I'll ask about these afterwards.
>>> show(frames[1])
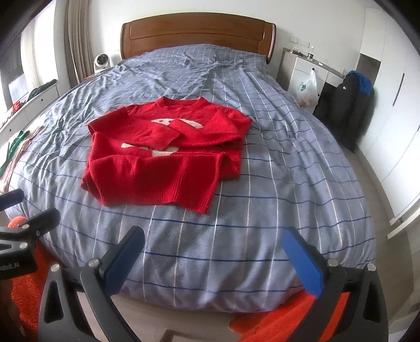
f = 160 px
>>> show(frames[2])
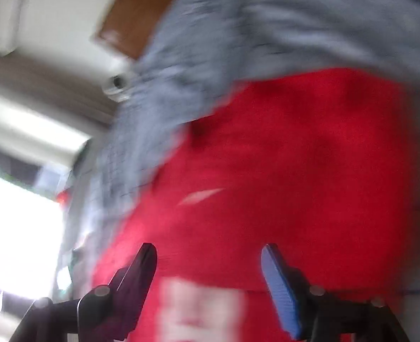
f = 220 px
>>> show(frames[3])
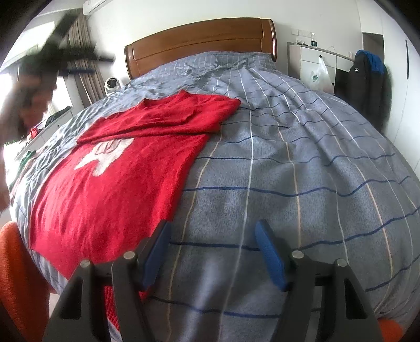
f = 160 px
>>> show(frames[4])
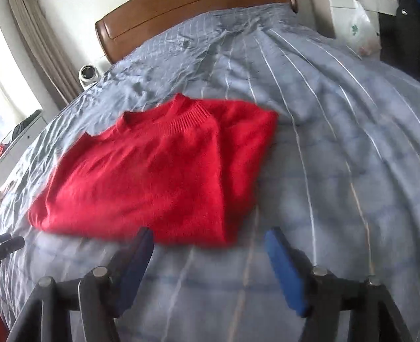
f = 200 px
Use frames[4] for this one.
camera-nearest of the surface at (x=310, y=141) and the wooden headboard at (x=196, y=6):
the surface at (x=310, y=141)
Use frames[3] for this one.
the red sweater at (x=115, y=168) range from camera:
18.8cm
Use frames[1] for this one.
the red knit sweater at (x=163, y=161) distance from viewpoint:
24.5cm
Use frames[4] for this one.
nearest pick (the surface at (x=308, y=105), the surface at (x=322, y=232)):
the surface at (x=322, y=232)
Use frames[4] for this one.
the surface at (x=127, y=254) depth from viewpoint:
8.4cm
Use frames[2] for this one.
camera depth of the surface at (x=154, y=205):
34.3cm
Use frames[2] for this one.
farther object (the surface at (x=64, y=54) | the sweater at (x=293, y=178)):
the surface at (x=64, y=54)
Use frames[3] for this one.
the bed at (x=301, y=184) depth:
14.0cm
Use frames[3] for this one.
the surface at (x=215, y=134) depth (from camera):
23.1cm
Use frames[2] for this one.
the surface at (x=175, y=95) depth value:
52.3cm
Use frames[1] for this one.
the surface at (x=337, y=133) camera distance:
133.8cm
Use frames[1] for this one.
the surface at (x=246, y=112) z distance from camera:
45.9cm
